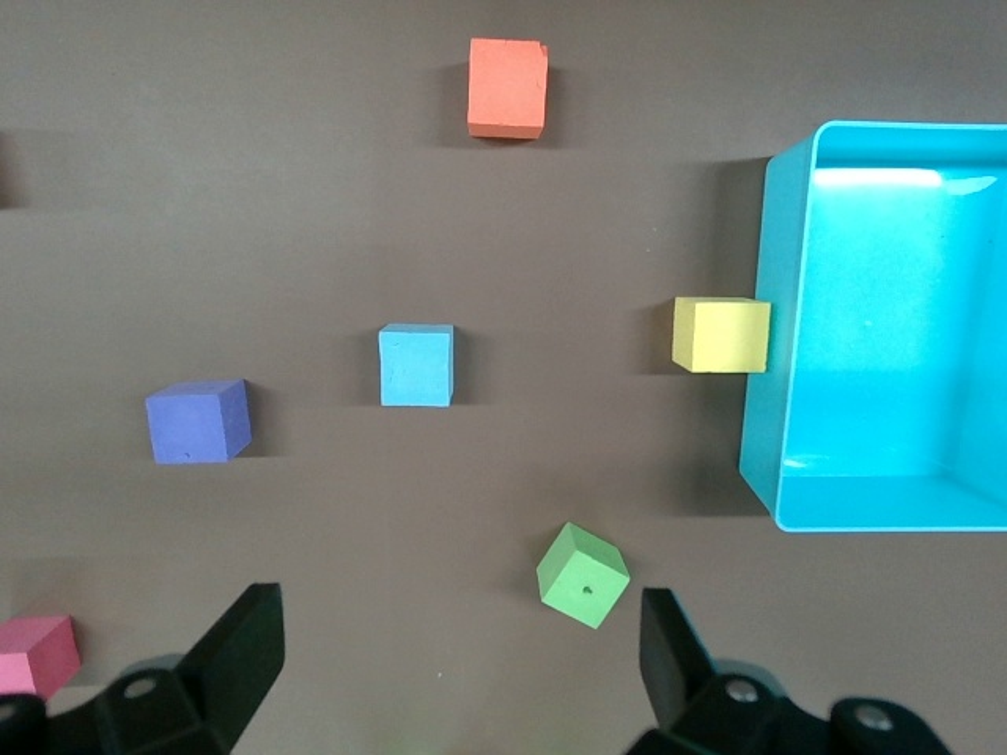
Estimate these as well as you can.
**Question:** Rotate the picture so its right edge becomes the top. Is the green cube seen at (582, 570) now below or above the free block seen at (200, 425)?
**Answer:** Above.

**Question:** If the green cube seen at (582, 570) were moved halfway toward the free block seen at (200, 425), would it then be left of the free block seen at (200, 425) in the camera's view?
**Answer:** No.

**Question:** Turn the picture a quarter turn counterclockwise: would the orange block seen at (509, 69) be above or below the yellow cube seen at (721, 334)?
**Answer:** Below.

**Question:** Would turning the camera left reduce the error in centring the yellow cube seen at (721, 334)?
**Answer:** No.

